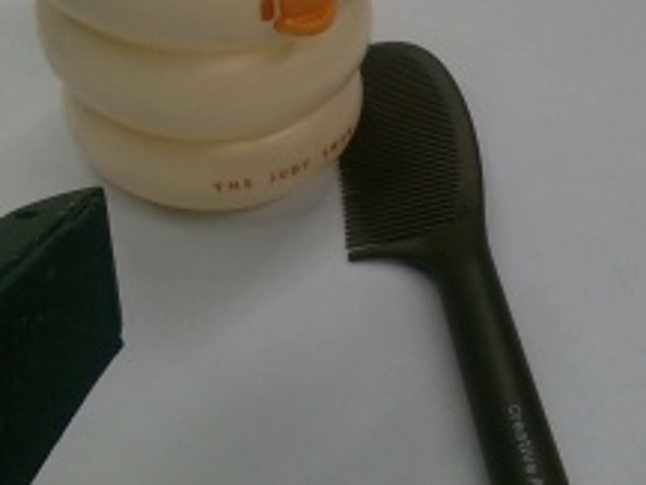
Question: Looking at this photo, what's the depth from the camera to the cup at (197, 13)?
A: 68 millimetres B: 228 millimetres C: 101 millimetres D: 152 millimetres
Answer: D

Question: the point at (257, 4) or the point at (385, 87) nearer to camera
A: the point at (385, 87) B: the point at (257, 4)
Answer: B

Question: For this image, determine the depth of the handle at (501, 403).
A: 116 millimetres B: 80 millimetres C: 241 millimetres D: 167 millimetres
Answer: D

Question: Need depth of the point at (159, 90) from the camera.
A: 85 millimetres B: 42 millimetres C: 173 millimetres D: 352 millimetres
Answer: C

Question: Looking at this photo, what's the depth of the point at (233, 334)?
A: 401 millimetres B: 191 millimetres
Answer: B

